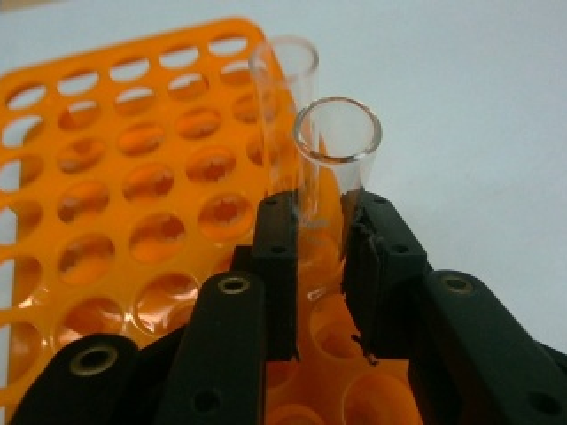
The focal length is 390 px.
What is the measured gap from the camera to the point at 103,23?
0.273 meters

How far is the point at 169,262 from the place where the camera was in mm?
117

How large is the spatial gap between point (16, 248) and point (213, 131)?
0.076 metres

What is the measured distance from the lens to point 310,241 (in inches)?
3.41

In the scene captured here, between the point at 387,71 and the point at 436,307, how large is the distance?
0.195 metres

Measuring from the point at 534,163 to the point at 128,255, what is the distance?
7.42 inches

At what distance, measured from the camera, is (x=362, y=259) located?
84 millimetres

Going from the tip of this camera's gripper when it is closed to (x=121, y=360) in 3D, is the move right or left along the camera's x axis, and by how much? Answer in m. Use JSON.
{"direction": "left", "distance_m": 0.035}

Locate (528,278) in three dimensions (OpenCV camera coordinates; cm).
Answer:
(10.1, 2.7, 15.7)

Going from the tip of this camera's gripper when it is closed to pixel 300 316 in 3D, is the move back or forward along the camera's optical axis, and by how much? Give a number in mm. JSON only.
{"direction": "back", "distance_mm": 21}

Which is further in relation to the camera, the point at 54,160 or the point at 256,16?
the point at 256,16

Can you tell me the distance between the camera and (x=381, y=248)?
77mm

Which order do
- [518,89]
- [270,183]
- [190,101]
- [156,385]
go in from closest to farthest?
[156,385] < [270,183] < [190,101] < [518,89]

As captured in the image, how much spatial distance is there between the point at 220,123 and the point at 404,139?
102 millimetres

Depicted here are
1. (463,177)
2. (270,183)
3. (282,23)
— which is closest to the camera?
(270,183)

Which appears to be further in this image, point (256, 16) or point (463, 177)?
point (256, 16)

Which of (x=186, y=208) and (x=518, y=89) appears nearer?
(x=186, y=208)

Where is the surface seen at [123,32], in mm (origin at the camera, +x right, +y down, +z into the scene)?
(-111, -125, 266)

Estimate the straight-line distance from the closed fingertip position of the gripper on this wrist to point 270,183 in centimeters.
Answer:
2.6

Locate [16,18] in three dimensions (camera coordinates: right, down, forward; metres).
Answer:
(-0.196, -0.143, 0.283)

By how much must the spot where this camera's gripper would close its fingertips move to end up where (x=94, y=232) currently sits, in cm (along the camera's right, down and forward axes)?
(-7.1, -0.1, 1.1)

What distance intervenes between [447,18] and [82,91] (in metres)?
0.228

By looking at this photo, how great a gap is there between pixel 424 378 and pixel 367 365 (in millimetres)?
19

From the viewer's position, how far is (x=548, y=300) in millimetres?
152

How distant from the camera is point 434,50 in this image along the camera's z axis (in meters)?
0.237

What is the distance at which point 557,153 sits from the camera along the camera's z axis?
0.624ft

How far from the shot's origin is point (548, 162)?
188mm
